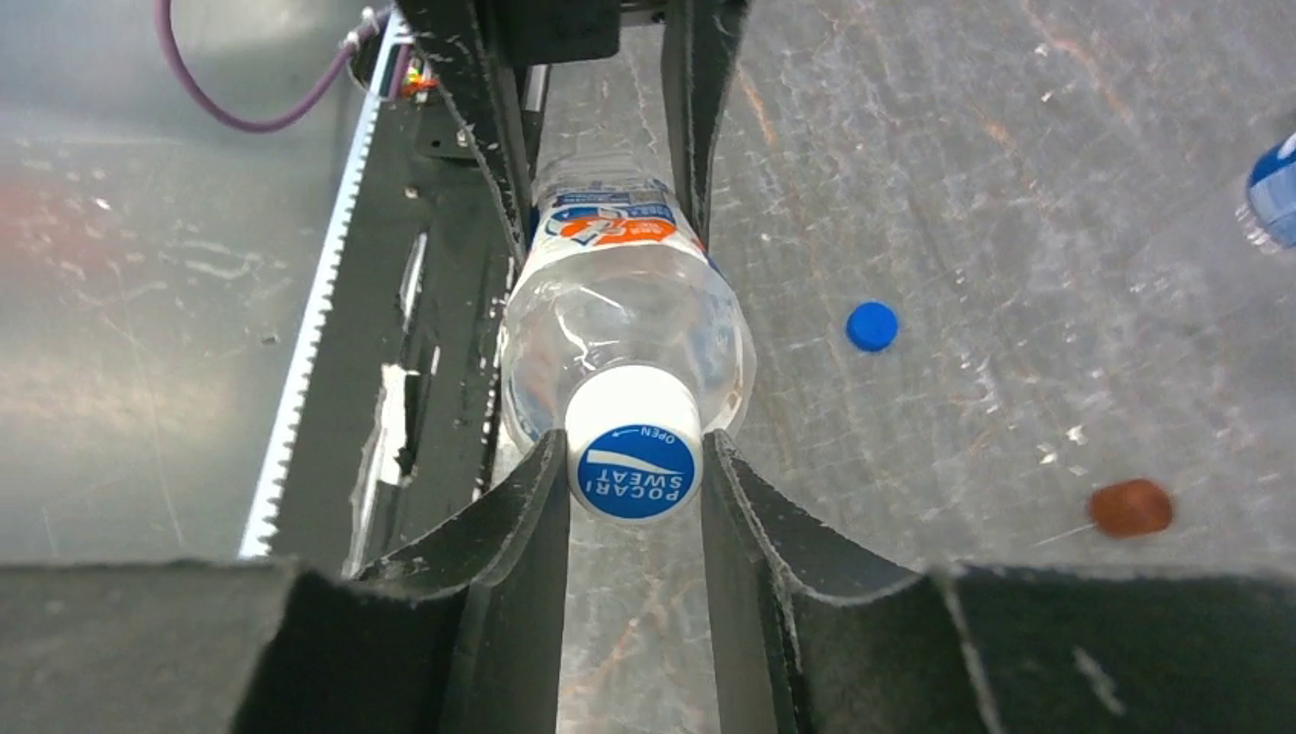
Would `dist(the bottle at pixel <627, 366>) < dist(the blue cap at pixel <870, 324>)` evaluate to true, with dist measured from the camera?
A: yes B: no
A
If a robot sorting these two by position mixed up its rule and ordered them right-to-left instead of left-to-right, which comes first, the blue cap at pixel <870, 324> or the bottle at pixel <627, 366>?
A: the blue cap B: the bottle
A
